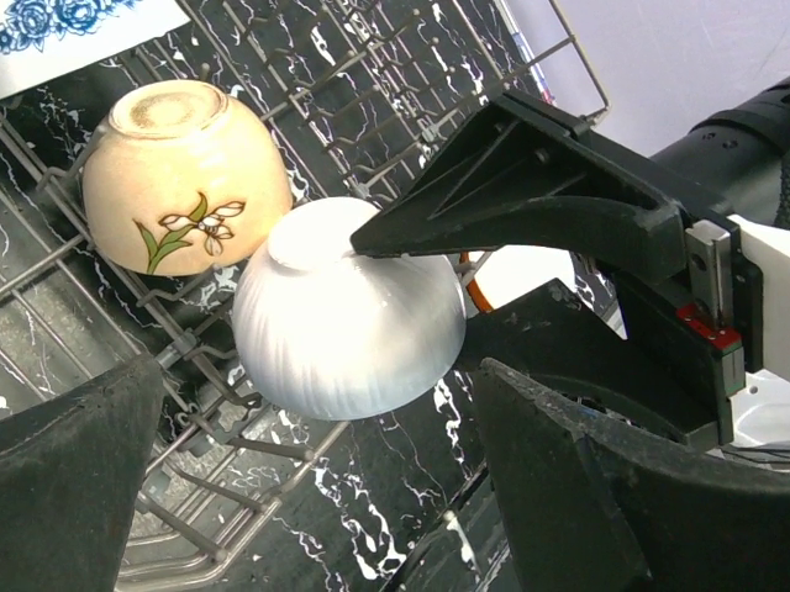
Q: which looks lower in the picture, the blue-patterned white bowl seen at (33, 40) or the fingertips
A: The fingertips.
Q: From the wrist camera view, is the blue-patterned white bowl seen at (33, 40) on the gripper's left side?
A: Yes.
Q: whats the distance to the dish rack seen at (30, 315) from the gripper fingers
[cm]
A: 25.0 centimeters.
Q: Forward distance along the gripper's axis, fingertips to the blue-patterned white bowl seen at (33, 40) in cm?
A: 15.7 centimeters.
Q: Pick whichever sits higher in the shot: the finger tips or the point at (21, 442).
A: The finger tips.
